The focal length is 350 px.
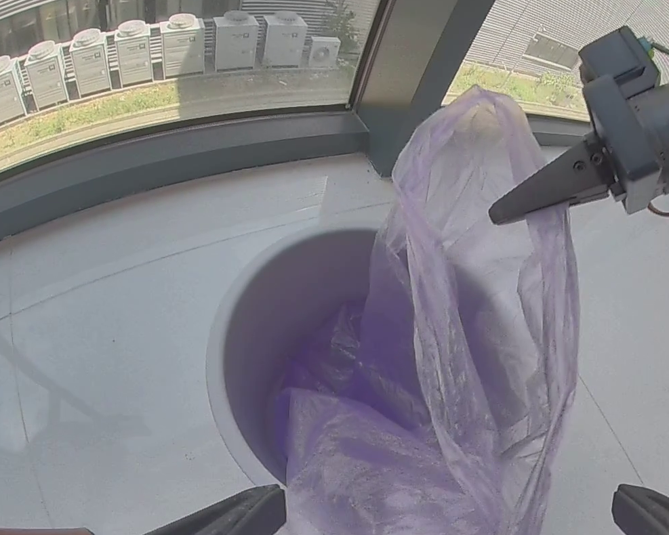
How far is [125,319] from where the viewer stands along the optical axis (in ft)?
1.502

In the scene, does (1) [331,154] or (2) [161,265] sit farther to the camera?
(1) [331,154]

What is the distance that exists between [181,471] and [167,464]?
2.0 cm

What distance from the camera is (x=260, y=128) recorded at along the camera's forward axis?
629 mm

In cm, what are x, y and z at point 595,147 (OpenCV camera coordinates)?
(12.7, -6.7, 14.5)

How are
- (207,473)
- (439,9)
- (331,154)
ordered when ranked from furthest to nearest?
(331,154)
(439,9)
(207,473)

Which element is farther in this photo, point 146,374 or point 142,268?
point 142,268

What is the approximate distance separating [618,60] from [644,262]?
37.71 inches

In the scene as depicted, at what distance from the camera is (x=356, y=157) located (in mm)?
709

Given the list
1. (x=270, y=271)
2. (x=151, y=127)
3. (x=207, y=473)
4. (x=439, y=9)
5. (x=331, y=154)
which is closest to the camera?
(x=270, y=271)

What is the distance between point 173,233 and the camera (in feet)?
1.782

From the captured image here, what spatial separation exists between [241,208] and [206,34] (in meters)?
0.274

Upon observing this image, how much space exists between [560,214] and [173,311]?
46.6 cm

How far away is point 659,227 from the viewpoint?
0.903 metres

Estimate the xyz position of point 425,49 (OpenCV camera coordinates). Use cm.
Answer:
(11.7, -33.4, 48.8)

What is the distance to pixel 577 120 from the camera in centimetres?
104.1

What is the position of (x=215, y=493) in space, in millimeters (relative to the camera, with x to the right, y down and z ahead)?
(-148, 246, 358)

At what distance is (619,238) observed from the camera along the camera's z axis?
2.573 ft

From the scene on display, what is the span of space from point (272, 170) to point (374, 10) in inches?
12.99

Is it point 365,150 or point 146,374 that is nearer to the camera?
point 146,374

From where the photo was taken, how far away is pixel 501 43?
0.707 meters

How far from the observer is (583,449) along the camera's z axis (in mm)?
431

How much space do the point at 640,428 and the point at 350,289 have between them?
642 millimetres
